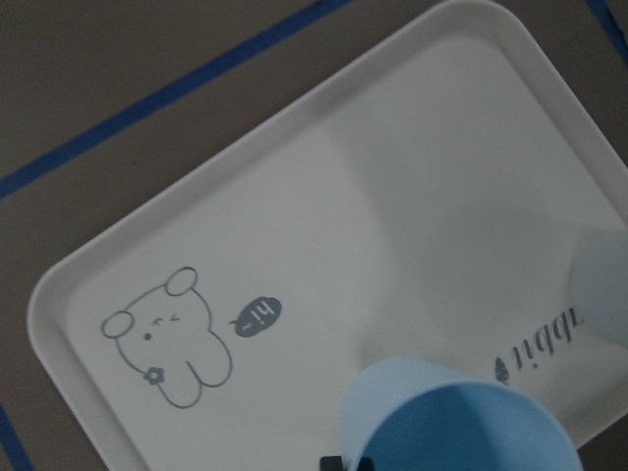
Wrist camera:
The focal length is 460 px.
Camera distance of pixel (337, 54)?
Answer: About 25.3 centimetres.
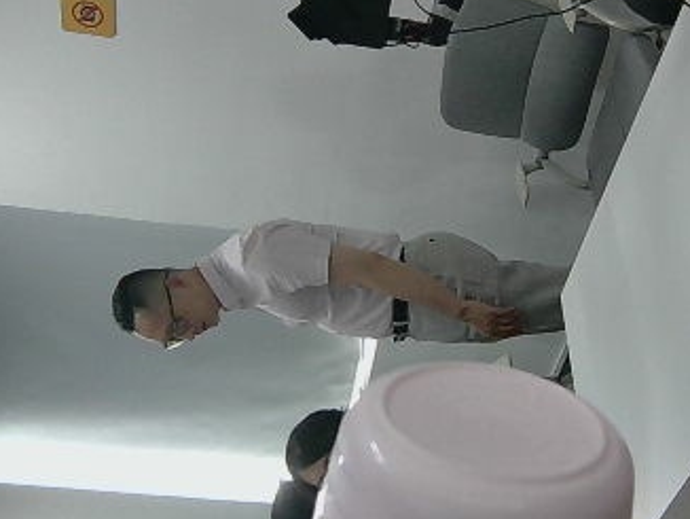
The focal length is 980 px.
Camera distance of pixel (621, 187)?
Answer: About 155.1 centimetres.
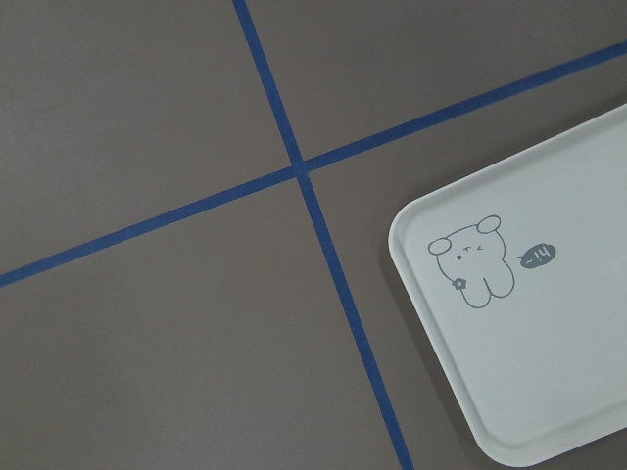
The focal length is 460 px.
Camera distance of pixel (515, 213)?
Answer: About 35.4 centimetres.
